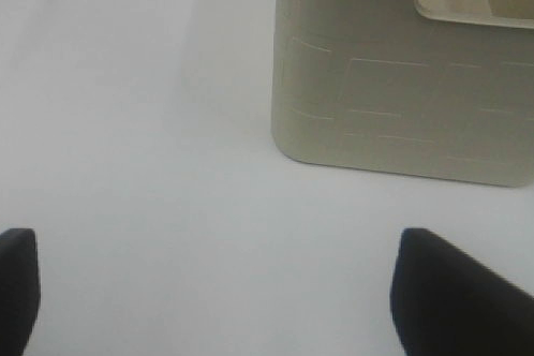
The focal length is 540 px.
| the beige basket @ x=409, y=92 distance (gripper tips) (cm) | 26.4 |
